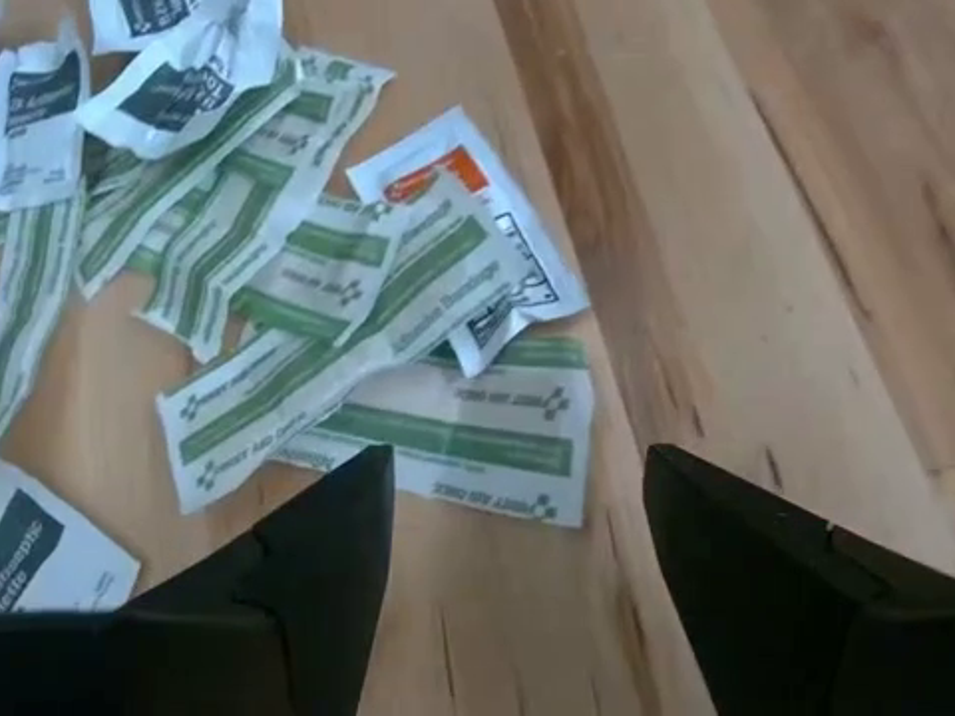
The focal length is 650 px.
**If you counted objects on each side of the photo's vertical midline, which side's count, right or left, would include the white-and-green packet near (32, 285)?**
left

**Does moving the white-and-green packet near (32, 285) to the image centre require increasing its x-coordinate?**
yes

